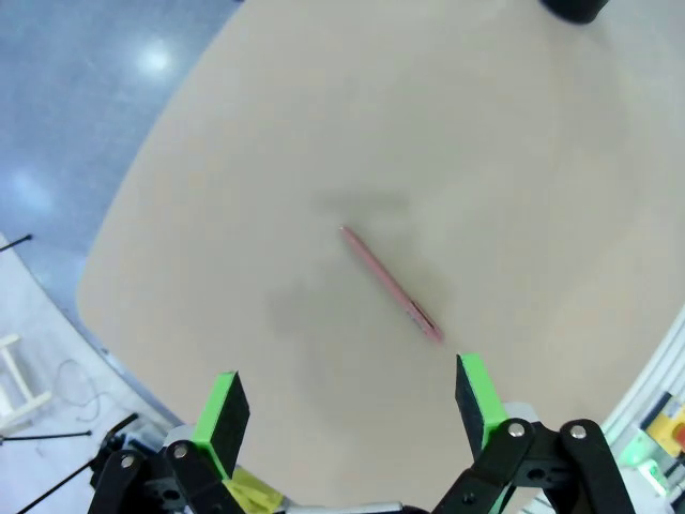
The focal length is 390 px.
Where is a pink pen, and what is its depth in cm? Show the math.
Location: (360, 248)
Edges: (342, 227), (440, 340)
Span in the image = √((440 − 342)² + (340 − 227)²) = 150 px
Actual span ≈ 14.3 cm
Distance from the camera = focal length × actual span / span in the image = 390 × 14.3 / 150 = 37.2 cm
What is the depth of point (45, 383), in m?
1.623
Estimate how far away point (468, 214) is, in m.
0.349
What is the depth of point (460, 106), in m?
0.339
